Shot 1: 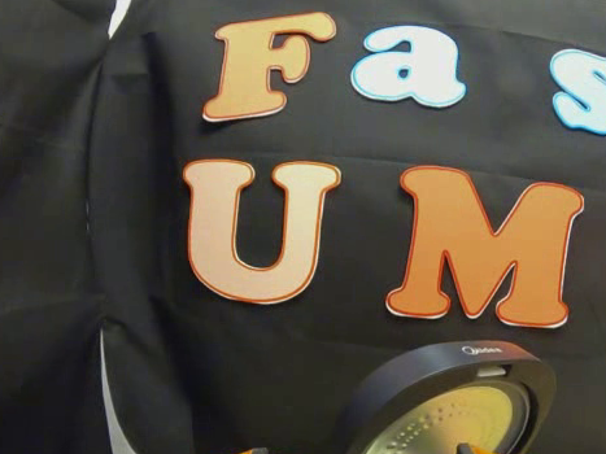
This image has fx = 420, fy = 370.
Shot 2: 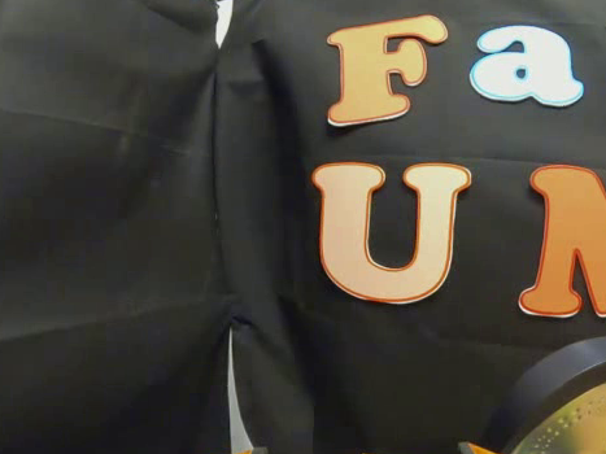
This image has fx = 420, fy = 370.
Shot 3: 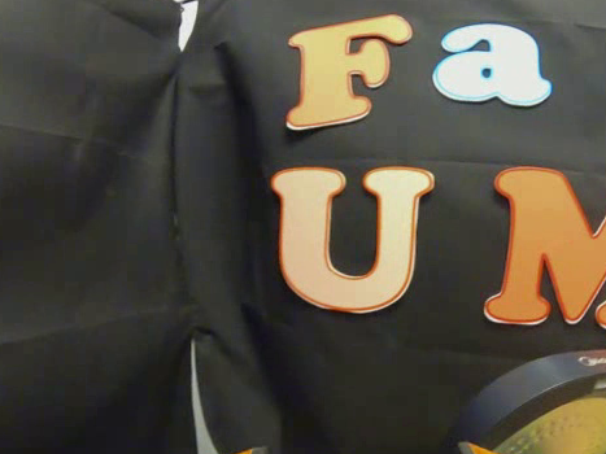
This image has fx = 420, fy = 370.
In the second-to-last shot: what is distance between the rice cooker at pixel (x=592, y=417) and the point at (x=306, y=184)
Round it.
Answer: That's roughly 76 cm.
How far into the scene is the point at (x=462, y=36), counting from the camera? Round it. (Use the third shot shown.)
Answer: The depth is 71 cm.
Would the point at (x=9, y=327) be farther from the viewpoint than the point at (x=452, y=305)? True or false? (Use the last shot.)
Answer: False
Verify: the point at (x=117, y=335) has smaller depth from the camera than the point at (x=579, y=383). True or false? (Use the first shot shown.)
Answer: False
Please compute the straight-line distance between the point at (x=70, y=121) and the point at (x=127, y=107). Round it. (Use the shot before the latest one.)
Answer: approx 15 cm
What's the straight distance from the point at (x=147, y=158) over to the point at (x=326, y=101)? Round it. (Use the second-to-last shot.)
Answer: Just about 41 cm.
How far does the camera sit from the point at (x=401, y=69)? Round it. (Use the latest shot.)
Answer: About 77 cm.
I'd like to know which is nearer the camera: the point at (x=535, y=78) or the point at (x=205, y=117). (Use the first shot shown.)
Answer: the point at (x=535, y=78)
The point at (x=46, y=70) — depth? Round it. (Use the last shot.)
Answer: 62 cm or so.
